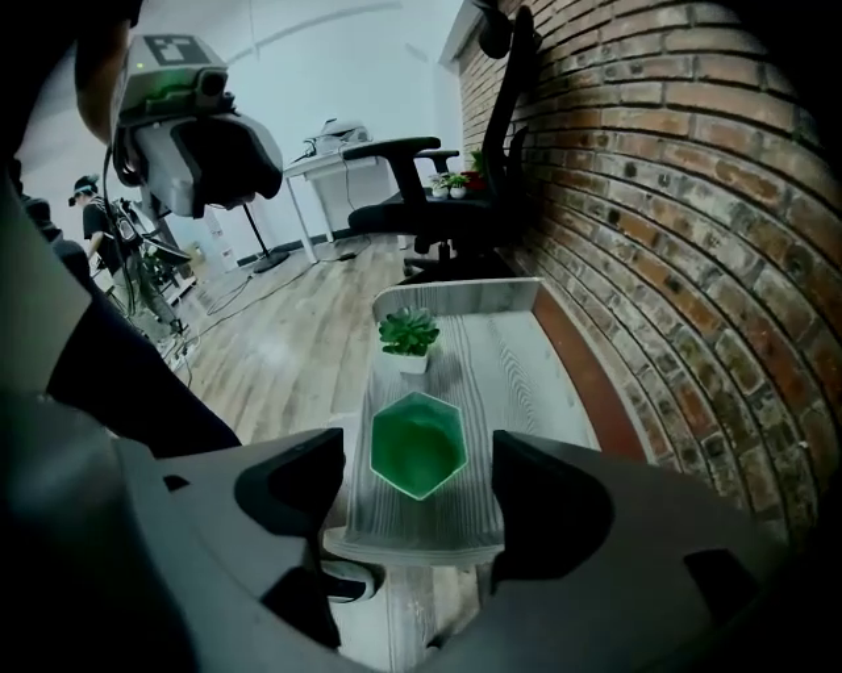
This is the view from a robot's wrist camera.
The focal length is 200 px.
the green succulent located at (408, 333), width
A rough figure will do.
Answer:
Just about 7 cm.
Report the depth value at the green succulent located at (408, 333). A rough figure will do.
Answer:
Roughly 22 cm.
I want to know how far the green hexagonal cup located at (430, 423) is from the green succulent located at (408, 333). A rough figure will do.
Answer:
My estimate is 11 cm.
